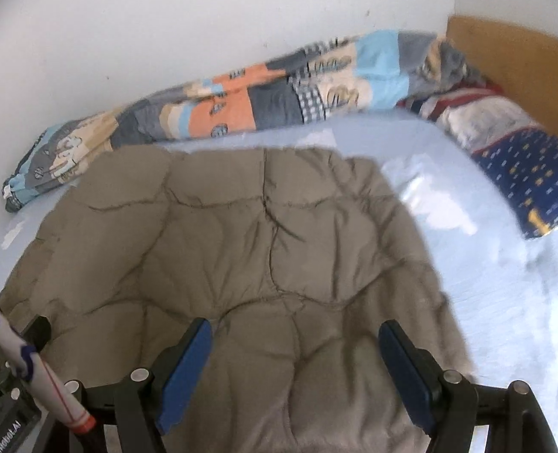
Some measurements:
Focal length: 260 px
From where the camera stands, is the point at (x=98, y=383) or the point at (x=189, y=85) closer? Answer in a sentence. In the comparison between the point at (x=98, y=383) and the point at (x=189, y=85), the closer to the camera is the point at (x=98, y=383).
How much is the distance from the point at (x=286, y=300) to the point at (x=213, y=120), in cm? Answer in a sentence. Between the point at (x=286, y=300) and the point at (x=213, y=120), the distance is 57.3 centimetres.
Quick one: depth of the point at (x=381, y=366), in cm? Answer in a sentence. The depth of the point at (x=381, y=366) is 12.4 centimetres.
